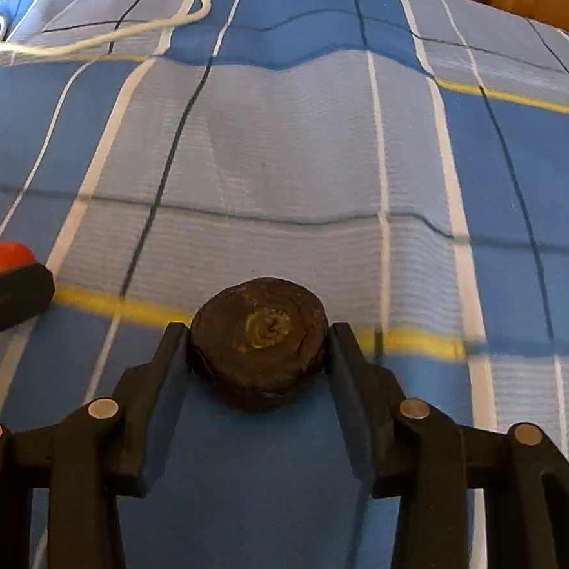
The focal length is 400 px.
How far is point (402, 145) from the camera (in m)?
0.16
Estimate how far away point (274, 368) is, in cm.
10.2
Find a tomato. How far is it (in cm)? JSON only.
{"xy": [6, 255], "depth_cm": 12.8}
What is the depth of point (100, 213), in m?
0.16
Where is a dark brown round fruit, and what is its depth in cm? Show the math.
Position in the image: (257, 337)
Edges: (212, 387), (307, 290)
Apparent span = √((307 - 212)² + (387 - 290)²) = 136 px
Real span ≈ 4.0 cm
Depth = focal length × real span / apparent span = 400 × 4.0 / 136 = 11.8 cm
